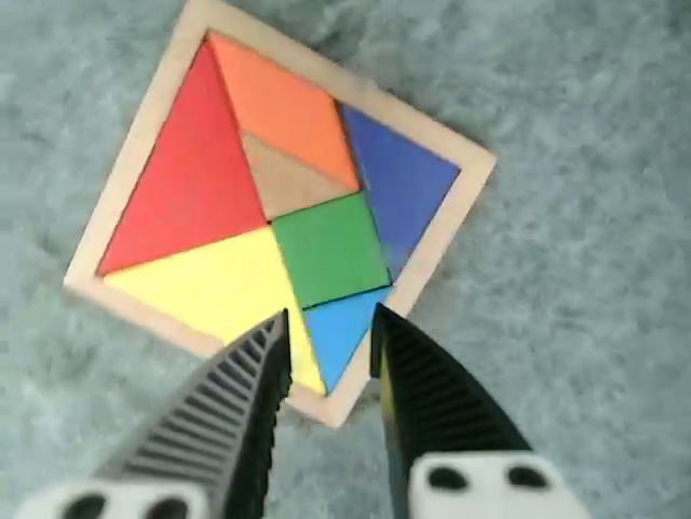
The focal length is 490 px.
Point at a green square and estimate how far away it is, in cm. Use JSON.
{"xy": [329, 249], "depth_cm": 16.7}
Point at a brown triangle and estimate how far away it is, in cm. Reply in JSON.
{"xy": [286, 184], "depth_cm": 16.3}
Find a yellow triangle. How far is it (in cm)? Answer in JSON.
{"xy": [221, 285], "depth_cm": 17.1}
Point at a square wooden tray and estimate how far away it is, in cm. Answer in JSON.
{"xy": [466, 178], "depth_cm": 16.1}
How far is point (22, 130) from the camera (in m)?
0.17
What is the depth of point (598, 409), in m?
0.19
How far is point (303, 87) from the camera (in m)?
0.16
